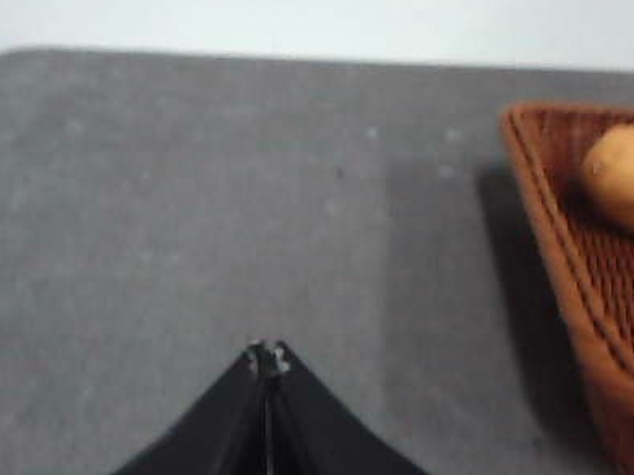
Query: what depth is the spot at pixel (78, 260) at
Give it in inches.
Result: 15.6in.
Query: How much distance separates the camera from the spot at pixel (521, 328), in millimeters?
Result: 369mm.
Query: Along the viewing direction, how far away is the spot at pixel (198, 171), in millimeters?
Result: 500mm.
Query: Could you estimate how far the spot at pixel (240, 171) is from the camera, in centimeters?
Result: 50.4cm.
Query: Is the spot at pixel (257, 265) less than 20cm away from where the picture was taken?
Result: No.
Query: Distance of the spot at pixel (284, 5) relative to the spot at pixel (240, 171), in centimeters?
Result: 27.2cm.
